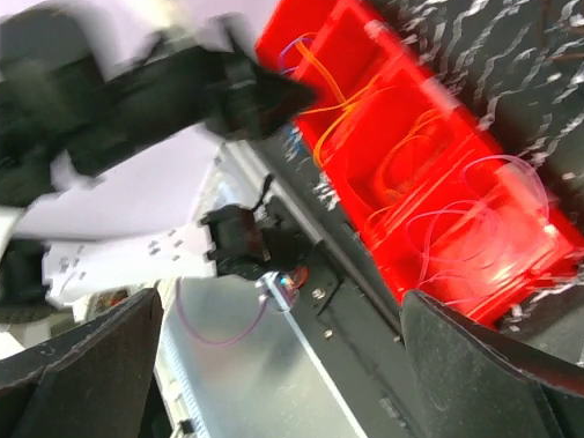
How much farther than the surface at (x=96, y=327) is the surface at (x=288, y=311) from the camera?
(A) 285 mm
(B) 561 mm
(B) 561 mm
Determine the distance from the surface at (x=6, y=78) to the surface at (x=143, y=206).
(A) 1114 mm
(B) 1988 mm
(C) 625 mm
(D) 3546 mm
(C) 625 mm
How far from the camera would you say the surface at (x=6, y=78) is?
(A) 161 mm
(B) 270 mm
(B) 270 mm
Note to self: check how much farther the surface at (x=198, y=153) is from the camera than the surface at (x=334, y=325).
(A) 274 mm
(B) 147 mm
(A) 274 mm
What distance is there between the surface at (x=267, y=43) and the surface at (x=96, y=327)?
(A) 1503 mm
(B) 959 mm
(C) 612 mm
(C) 612 mm
Pick the nearer of the surface at (x=267, y=43) and the surface at (x=143, y=206).
(A) the surface at (x=267, y=43)
(B) the surface at (x=143, y=206)
(A) the surface at (x=267, y=43)
